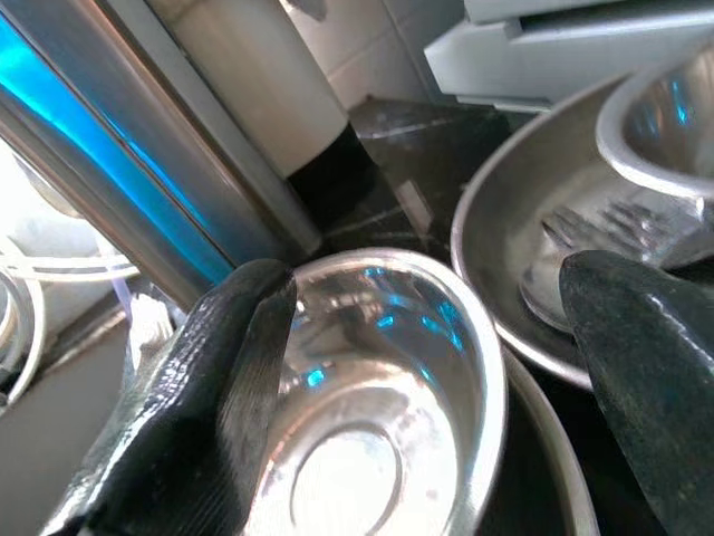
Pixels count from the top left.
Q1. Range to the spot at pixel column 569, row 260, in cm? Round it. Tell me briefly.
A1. About 9 cm from the camera.

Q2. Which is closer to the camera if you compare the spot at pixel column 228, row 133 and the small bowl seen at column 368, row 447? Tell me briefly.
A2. The small bowl seen at column 368, row 447 is closer.

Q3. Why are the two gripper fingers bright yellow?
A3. They aren't yellow; they're black.

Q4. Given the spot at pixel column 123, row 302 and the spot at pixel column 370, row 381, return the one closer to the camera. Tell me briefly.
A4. Going with the spot at pixel column 370, row 381.

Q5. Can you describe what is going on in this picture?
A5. Two black gripper fingers reach into a cluttered kitchen-like area, with a shiny metal bowl between them. More metal dishes and some forks sit to the right on a dark, glossy surface. A metal panel with a blue glow, some white tubing or cable and a pale tiled wall are also in view.

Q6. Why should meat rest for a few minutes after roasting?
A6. Resting helps the meat hold on to more of its juices when it is sliced.

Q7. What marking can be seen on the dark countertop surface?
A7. The dark, glossy surface has pale, streaky lines running across it.

